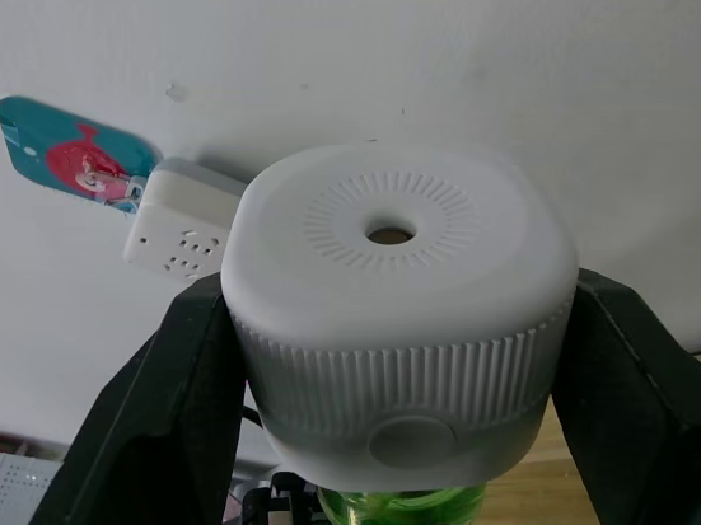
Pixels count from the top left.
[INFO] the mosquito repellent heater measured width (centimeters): 5
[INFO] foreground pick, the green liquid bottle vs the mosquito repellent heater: mosquito repellent heater
